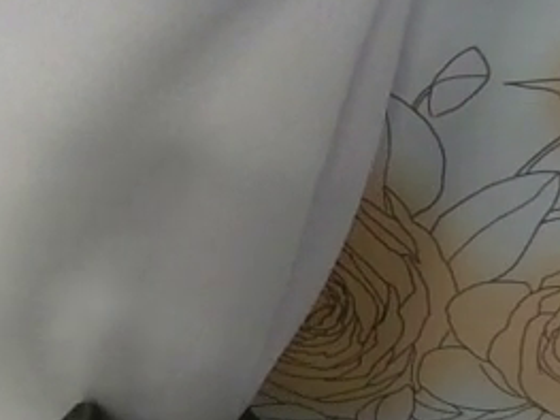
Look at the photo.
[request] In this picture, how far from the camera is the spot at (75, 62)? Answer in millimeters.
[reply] 104
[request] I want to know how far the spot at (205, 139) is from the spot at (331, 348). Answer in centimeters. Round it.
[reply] 5
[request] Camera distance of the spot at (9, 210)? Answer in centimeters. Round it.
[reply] 12
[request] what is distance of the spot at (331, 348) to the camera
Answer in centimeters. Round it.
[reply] 14
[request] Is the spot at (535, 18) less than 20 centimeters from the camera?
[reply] Yes
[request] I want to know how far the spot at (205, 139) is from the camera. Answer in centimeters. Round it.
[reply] 11
